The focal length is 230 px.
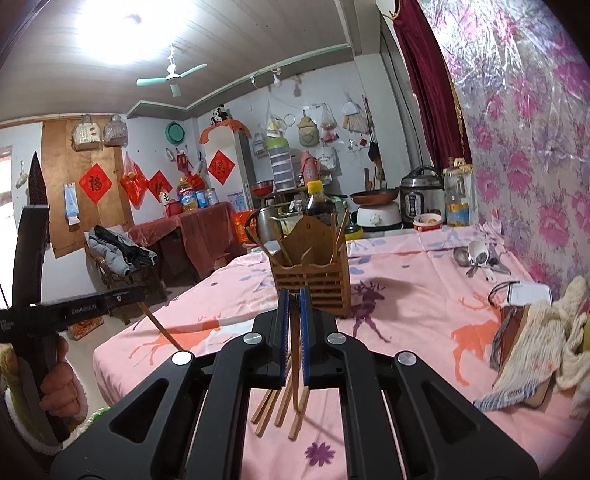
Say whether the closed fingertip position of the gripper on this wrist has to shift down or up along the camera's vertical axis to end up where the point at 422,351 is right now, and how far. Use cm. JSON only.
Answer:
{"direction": "down", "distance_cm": 13.4}

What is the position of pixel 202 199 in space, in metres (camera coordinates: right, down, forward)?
(-0.924, -0.358, 2.102)

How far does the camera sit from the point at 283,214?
125.6 centimetres

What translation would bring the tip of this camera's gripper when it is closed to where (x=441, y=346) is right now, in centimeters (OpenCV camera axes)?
(21.7, 12.8, 12.9)

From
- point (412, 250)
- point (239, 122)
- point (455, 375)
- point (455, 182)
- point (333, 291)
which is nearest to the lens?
point (455, 375)

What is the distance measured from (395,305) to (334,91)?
2.65m

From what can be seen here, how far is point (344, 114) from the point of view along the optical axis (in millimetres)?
2324

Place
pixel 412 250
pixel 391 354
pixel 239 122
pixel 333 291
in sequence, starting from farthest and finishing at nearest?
1. pixel 239 122
2. pixel 412 250
3. pixel 333 291
4. pixel 391 354

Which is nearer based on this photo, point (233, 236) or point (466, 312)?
point (466, 312)

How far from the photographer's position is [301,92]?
95.41 inches

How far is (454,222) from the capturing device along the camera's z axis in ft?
2.34

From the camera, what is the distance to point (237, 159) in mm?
2575

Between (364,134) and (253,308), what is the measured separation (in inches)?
95.29

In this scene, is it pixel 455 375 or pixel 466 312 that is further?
pixel 466 312

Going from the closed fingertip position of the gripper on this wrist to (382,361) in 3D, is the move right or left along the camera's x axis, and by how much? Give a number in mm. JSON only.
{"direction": "right", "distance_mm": 30}

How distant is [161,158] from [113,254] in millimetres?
1656

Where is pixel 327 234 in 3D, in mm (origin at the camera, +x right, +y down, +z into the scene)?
(64, -3, 451)

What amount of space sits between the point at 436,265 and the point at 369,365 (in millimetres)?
561

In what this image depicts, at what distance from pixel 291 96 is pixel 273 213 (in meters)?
2.03

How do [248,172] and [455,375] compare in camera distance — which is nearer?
[455,375]

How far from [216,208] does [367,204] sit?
5.470 feet

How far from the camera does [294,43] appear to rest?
165.8 centimetres

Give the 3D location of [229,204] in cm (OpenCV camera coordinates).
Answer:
(-74.2, -35.9, 245.4)

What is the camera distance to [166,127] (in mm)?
2607

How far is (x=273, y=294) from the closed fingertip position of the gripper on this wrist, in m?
0.45

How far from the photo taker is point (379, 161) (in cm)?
230.9

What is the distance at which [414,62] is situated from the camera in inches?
33.57
